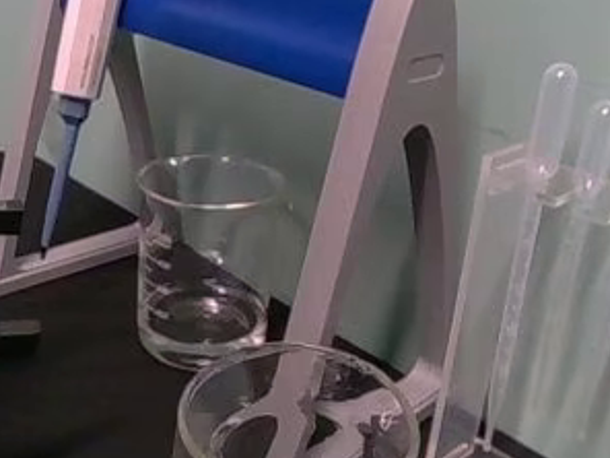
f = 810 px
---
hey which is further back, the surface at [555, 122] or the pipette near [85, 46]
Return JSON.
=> {"estimate": "pipette near [85, 46]"}
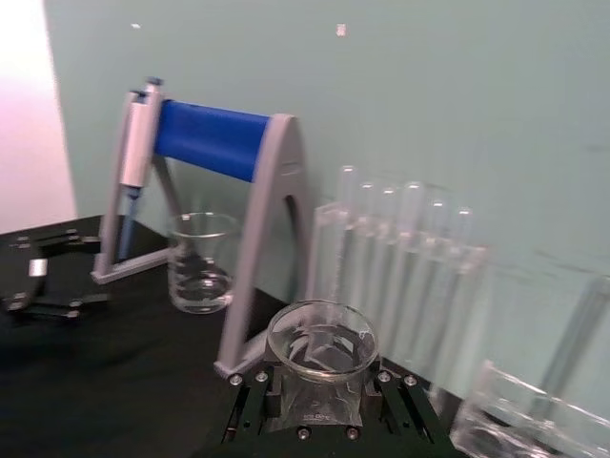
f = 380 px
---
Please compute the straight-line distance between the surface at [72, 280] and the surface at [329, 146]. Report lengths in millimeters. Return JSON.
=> {"estimate_mm": 429}
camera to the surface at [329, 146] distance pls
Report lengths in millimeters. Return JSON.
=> {"estimate_mm": 440}
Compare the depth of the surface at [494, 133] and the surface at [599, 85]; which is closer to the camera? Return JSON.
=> {"estimate": "surface at [599, 85]"}
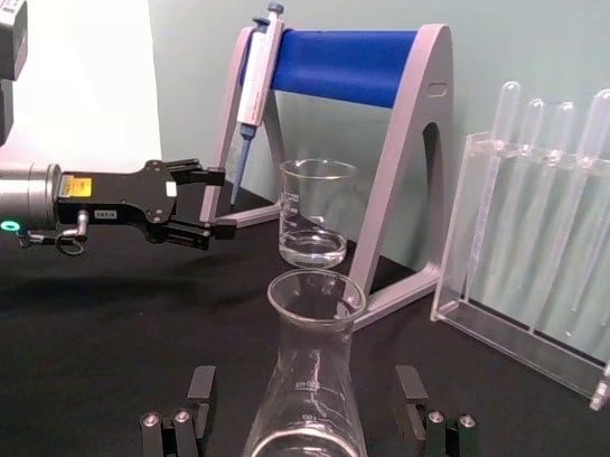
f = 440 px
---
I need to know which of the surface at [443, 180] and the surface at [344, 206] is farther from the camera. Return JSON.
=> {"estimate": "surface at [344, 206]"}
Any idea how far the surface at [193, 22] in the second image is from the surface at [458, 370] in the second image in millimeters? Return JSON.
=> {"estimate_mm": 576}
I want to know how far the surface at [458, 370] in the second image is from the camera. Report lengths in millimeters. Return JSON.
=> {"estimate_mm": 402}
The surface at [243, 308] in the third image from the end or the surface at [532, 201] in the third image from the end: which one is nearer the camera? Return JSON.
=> {"estimate": "surface at [532, 201] in the third image from the end"}
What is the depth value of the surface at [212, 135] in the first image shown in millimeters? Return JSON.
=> {"estimate_mm": 631}
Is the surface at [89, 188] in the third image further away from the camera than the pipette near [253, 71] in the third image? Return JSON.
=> {"estimate": false}
